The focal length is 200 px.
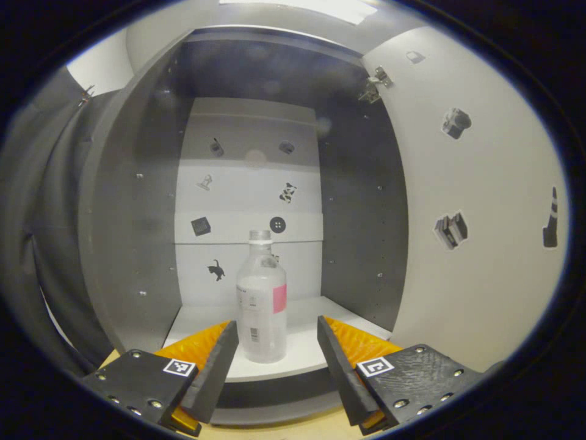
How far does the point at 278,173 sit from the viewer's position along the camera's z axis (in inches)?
19.14

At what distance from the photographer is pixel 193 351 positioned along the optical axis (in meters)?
0.079

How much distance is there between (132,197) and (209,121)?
1.260 ft

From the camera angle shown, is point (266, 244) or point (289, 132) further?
point (289, 132)

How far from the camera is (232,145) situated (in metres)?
0.454

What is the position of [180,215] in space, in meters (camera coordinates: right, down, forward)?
(-0.257, -0.013, 0.395)

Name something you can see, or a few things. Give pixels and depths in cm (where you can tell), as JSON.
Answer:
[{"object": "grey cabinet", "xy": [132, 201], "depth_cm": 16.9}, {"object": "clear plastic bottle", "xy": [261, 299]}, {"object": "cabinet door", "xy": [473, 214]}, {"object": "hinge", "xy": [370, 87], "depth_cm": 27.7}]

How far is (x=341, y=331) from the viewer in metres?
0.112

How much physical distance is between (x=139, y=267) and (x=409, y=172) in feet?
1.287

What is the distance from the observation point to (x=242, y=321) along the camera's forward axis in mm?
202

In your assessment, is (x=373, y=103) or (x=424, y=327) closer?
(x=424, y=327)

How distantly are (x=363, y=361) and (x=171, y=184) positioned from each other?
43.5 centimetres

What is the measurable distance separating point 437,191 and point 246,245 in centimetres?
39.3

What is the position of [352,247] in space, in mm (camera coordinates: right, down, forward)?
(124, 65, 389)

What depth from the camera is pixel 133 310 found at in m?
0.141

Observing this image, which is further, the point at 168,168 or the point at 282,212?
the point at 282,212

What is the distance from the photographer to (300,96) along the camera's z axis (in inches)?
17.89

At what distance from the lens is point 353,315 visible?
35.0cm
